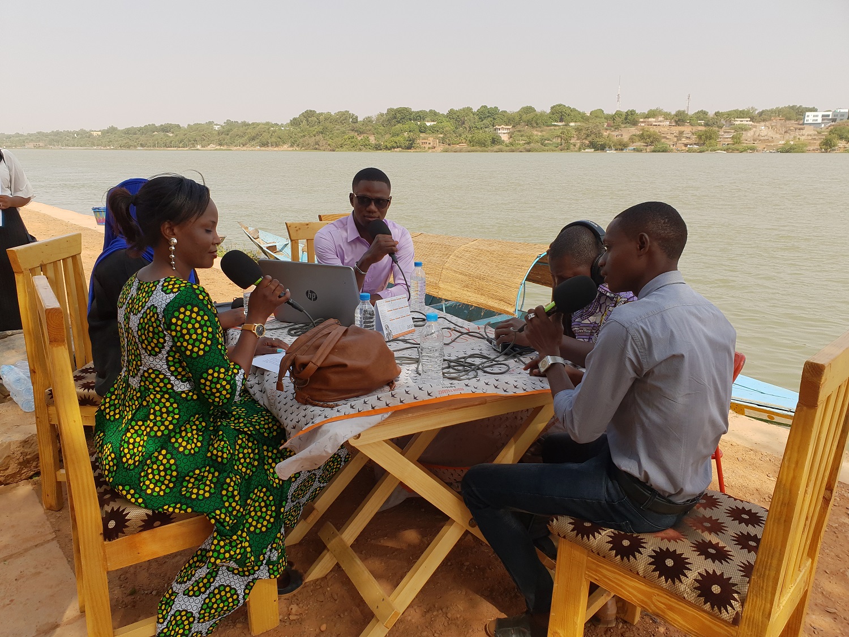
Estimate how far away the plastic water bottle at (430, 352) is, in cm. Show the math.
Edges: (433, 312), (429, 382)
Real size ≈ 24.3 cm
Size in pixels = √((433 − 429)² + (382 − 312)²) = 70 px
Focal length ≈ 570 px
Depth = focal length × real size ÷ size in pixels = 570 × 24.3 ÷ 70 = 197.9 cm
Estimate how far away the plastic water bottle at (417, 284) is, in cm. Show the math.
Edges: (418, 261), (417, 311)
Real size ≈ 26.9 cm
Size in pixels = √((418 − 417)² + (311 − 261)²) = 50 px
Depth = focal length × real size ÷ size in pixels = 570 × 26.9 ÷ 50 = 306.7 cm
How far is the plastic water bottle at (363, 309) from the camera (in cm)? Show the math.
Edges: (365, 292), (365, 329)
Real size ≈ 15.2 cm
Size in pixels = 329 − 292 = 37 px
Depth = focal length × real size ÷ size in pixels = 570 × 15.2 ÷ 37 = 234.2 cm
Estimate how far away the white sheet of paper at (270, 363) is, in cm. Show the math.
Edges: (252, 361), (280, 361)
Real size ≈ 10.7 cm
Size in pixels = 280 − 252 = 28 px
Depth = focal length × real size ÷ size in pixels = 570 × 10.7 ÷ 28 = 217.8 cm
